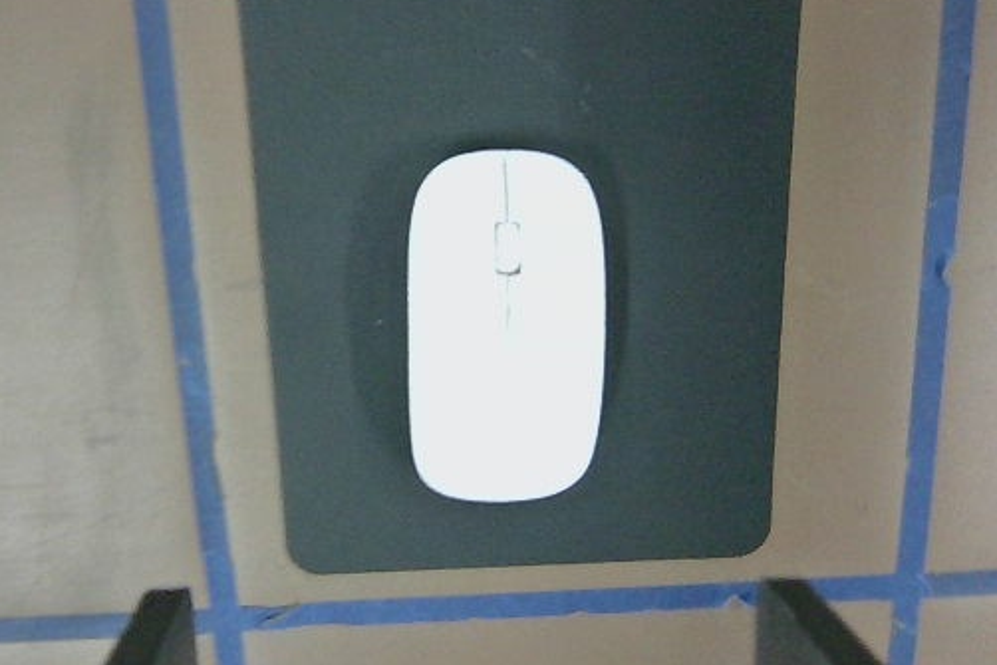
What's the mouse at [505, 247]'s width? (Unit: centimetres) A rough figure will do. roughly 6 centimetres
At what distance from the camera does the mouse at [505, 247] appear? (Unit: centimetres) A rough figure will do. It's roughly 26 centimetres from the lens.
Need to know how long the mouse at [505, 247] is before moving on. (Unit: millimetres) About 109 millimetres.
